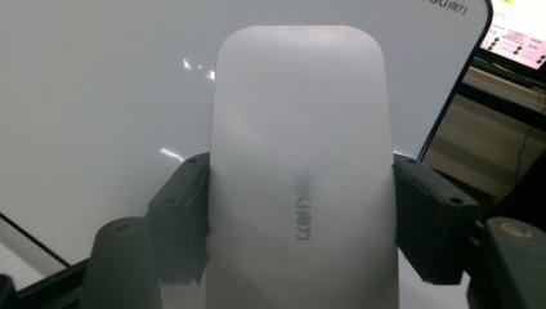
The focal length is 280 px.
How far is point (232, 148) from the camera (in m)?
0.089
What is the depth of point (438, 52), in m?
0.177
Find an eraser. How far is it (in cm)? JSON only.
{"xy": [299, 169], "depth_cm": 8.6}
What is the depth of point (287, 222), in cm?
8.4
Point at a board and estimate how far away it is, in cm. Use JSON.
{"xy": [97, 97], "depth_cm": 20.8}
